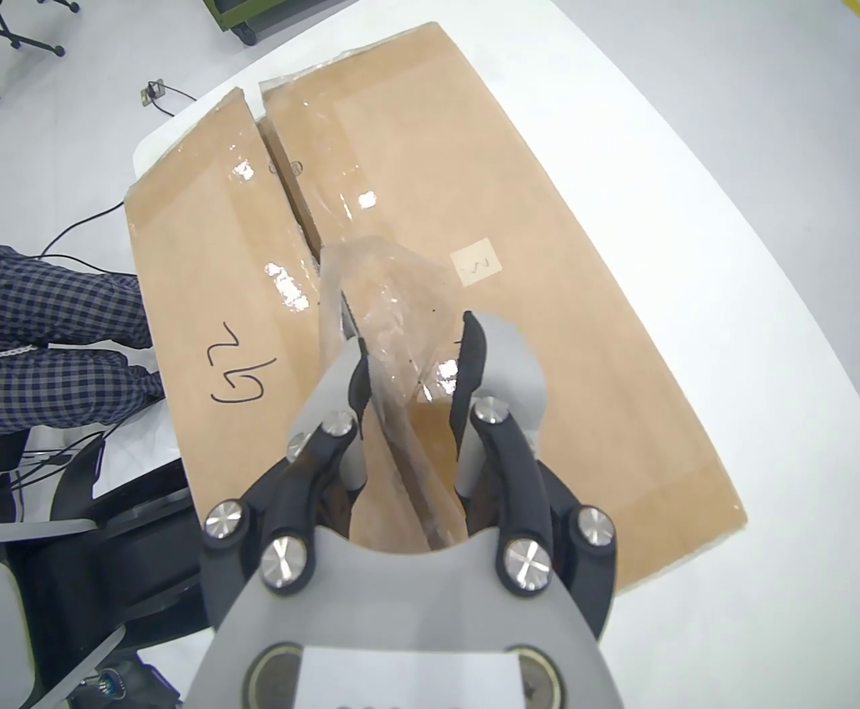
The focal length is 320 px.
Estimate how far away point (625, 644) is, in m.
0.243
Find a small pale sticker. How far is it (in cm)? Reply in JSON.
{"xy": [476, 266], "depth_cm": 15.3}
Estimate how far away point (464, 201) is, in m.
0.160
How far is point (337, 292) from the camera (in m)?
0.159
